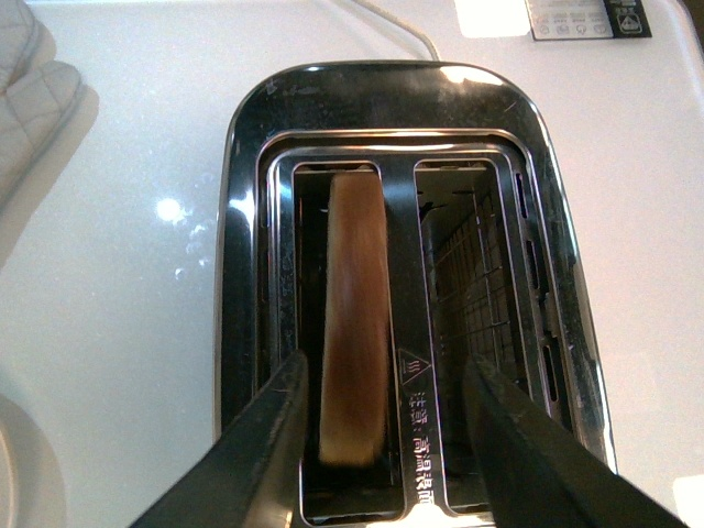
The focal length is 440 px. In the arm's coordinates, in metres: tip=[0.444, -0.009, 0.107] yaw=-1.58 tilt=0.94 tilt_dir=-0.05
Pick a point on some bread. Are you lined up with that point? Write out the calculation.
Bread: at (354, 319)
Where the gripper would land if it went straight down: (363, 397)
Offset right in the image ≈ -0.003 m
Offset up in the image ≈ 0.027 m
Image right, in the arm's axes = (cos(yaw), sin(yaw)) = (cos(-1.58), sin(-1.58)) = (-0.009, -1.000)
Image up, in the arm's axes = (-sin(yaw), cos(yaw)) = (1.000, -0.009)
Move = offset right * image right + offset up * image up = -0.003 * (-0.009, -1.000) + 0.027 * (1.000, -0.009) = (0.027, 0.003) m
Goal = tip + move = (0.444, -0.009) + (0.027, 0.003) = (0.471, -0.006) m
Distance to move = sqrt(0.027^2 + 0.003^2) = 0.027 m
Lined up (within 0.02 m)? 0.027 >= 0.02, so no
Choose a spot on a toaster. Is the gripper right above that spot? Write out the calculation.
Toaster: at (251, 154)
Where the gripper would land if it went straight down: (363, 397)
Offset right in the image ≈ -0.049 m
Offset up in the image ≈ 0.102 m
Image right, in the arm's axes = (cos(yaw), sin(yaw)) = (cos(-1.58), sin(-1.58)) = (-0.009, -1.000)
Image up, in the arm's axes = (-sin(yaw), cos(yaw)) = (1.000, -0.009)
Move = offset right * image right + offset up * image up = -0.049 * (-0.009, -1.000) + 0.102 * (1.000, -0.009) = (0.102, 0.048) m
Goal = tip + move = (0.444, -0.009) + (0.102, 0.048) = (0.546, 0.039) m
Distance to move = sqrt(0.102^2 + 0.048^2) = 0.113 m
Lined up (within 0.02 m)? 0.113 >= 0.02, so no
